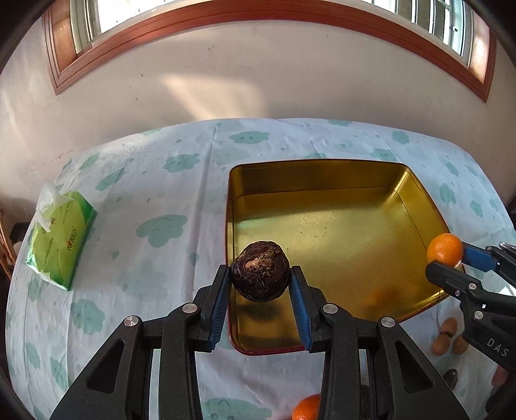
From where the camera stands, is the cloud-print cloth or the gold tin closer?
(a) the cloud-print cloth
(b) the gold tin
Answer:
b
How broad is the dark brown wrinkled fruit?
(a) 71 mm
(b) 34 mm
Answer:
b
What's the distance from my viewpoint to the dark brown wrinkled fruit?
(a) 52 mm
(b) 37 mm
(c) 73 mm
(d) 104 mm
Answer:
d
